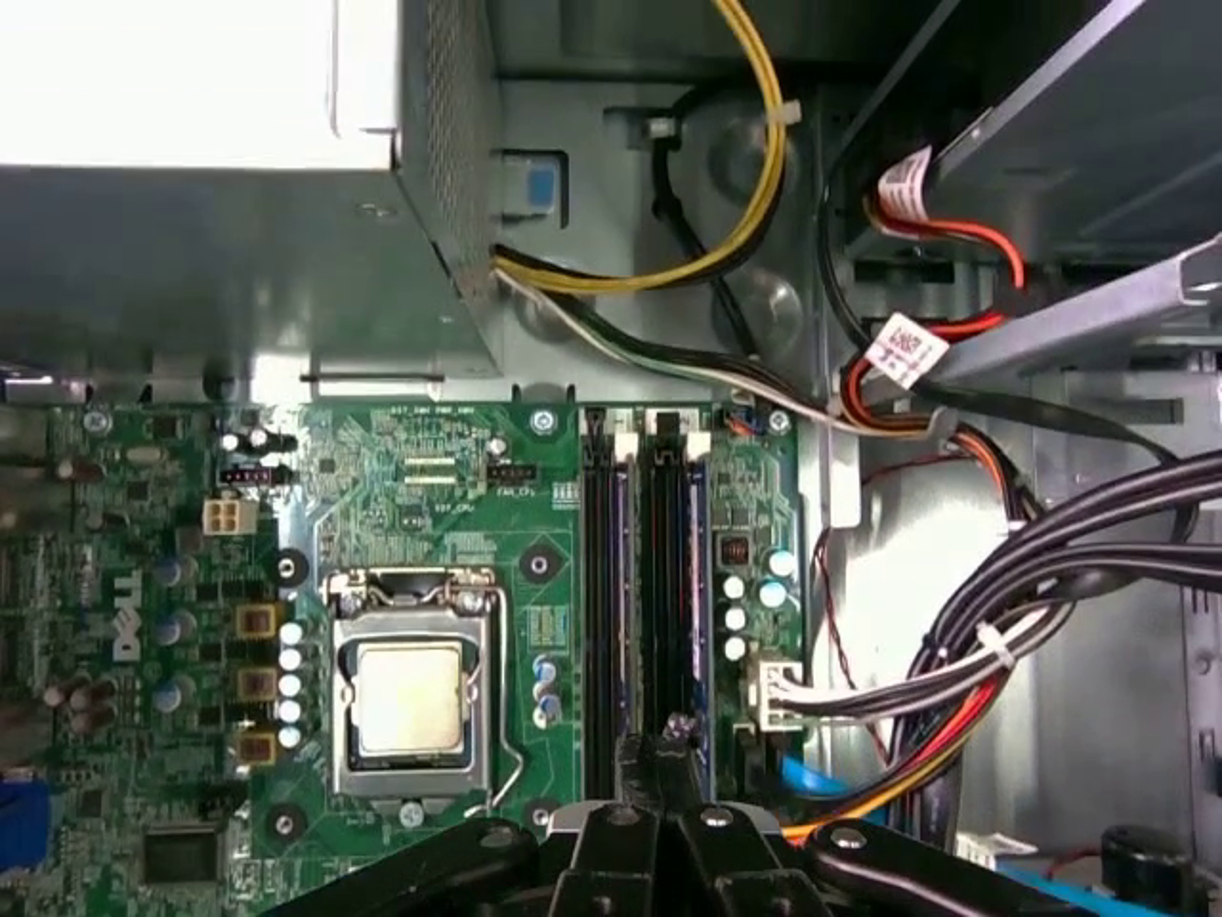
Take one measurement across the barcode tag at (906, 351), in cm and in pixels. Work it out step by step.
Actual size ≈ 1.3 cm
Opposite edges: (880, 333), (929, 367)
Size in the image = √((929 − 880)² + (367 − 333)²) = 60 px
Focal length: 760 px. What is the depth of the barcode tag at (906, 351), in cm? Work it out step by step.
Depth = focal length × actual size ÷ size in the image = 760 × 1.3 ÷ 60 = 16.5 cm
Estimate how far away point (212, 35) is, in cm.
8.9
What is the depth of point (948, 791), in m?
0.179
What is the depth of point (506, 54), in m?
0.234
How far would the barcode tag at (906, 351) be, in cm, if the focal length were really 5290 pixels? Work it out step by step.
Depth = focal length × actual size ÷ size in the image = 5290 × 1.3 ÷ 60 = 114.6 cm
